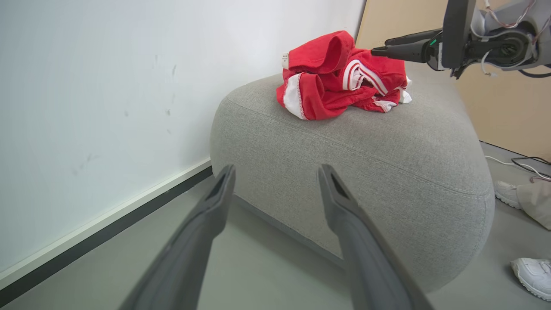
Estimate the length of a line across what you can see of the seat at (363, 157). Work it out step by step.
Actual size ~ 50.6 cm
Opposite edges: (220, 103), (494, 207)
Apparent size = sqrt((494 - 220)**2 + (207 - 103)**2) = 293 px
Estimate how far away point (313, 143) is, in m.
0.36
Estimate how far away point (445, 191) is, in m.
0.29
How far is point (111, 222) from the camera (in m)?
0.46
